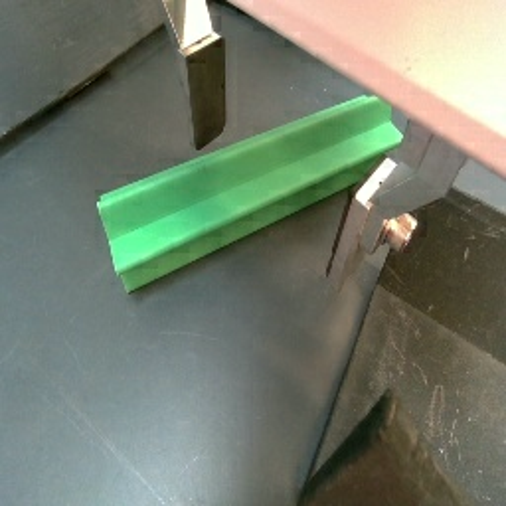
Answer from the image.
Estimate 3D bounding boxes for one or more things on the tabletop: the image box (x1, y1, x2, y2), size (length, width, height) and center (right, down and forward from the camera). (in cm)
1. green plastic block: [97, 97, 401, 291]; [14.7, 2.2, 3.2]; [0.8, -2.3, 15.0] cm

